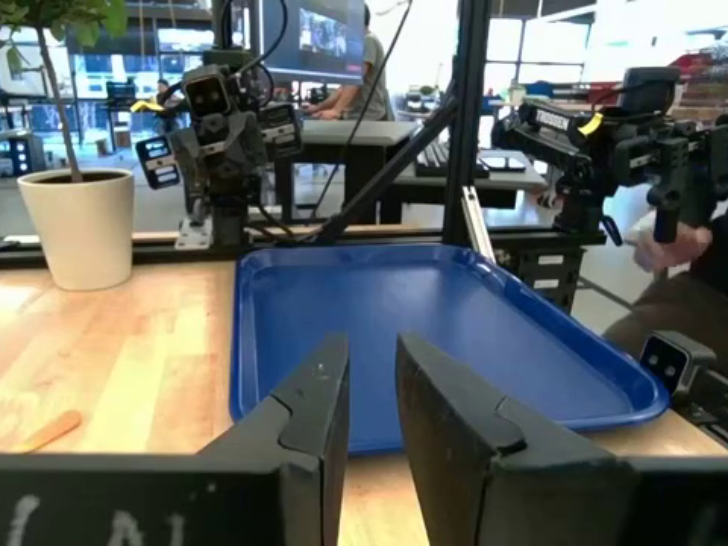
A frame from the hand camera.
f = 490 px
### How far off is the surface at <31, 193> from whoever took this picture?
Approx. 552mm

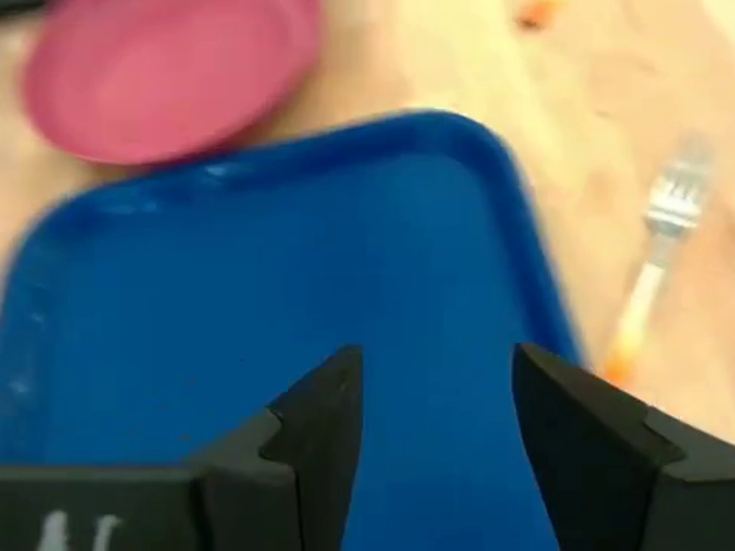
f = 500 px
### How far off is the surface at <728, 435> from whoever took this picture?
Approx. 243mm

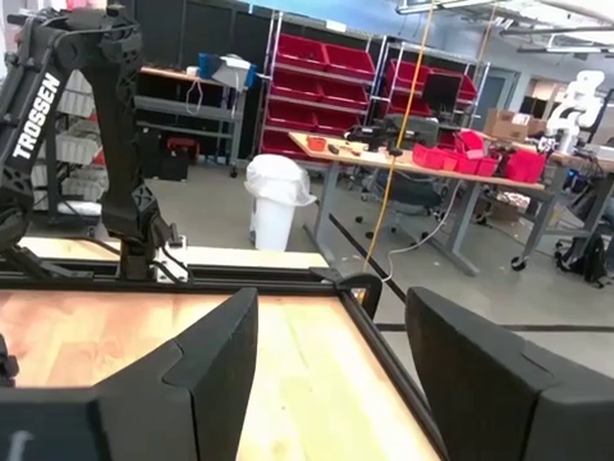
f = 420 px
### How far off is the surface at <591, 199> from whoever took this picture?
Approx. 3458mm

